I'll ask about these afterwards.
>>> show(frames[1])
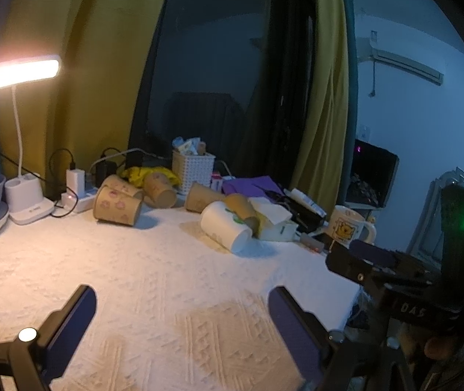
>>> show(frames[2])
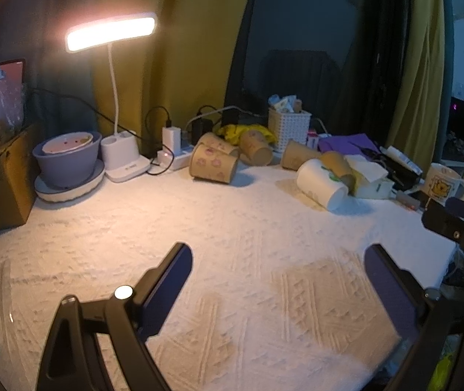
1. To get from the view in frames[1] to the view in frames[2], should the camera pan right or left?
Left.
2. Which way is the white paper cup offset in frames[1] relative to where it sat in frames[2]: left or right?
Left.
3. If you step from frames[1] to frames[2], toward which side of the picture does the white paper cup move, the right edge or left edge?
Right edge.
